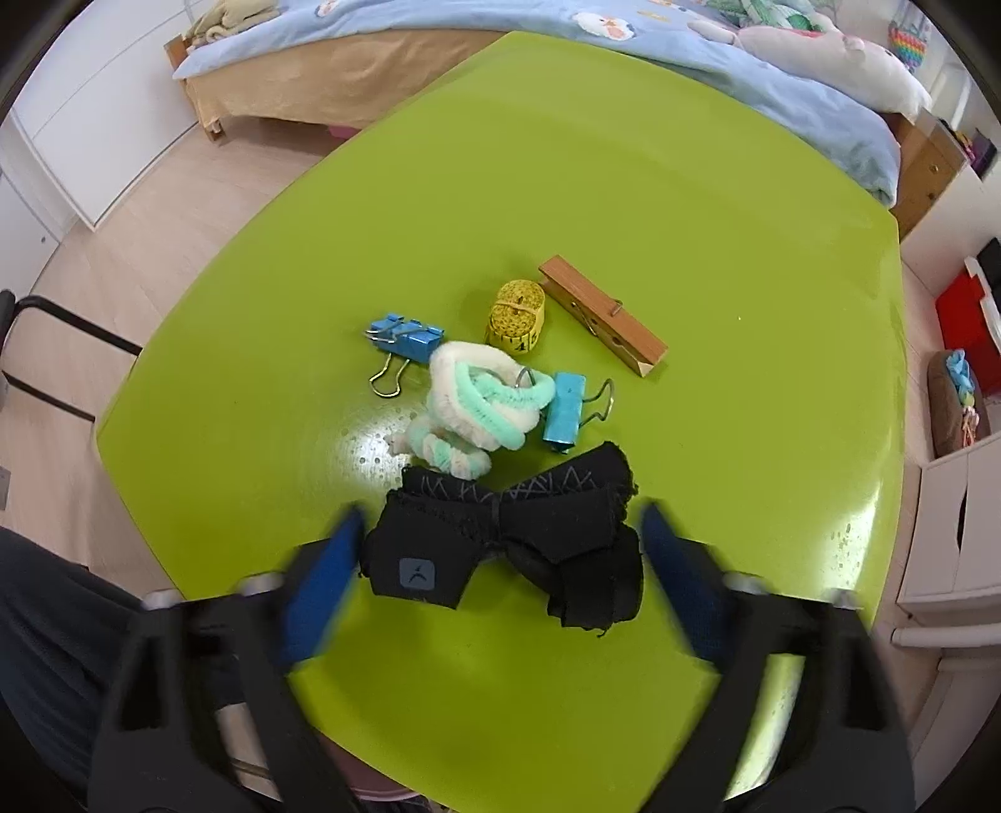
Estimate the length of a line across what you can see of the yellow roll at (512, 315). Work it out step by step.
Actual size ≈ 2.0 cm
Edge pixels: (491, 309), (542, 324)
Size in pixels = √((542 − 491)² + (324 − 309)²) = 53 px
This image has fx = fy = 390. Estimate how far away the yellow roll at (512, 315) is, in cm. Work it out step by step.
Distance = focal length × actual size / size in pixels = 390 × 2.0 / 53 = 14.7 cm
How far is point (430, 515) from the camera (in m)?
0.097
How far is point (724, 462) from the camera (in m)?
0.135
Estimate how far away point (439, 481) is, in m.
0.108
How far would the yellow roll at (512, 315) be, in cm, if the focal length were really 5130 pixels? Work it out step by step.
Distance = focal length × actual size / size in pixels = 5130 × 2.0 / 53 = 193.6 cm
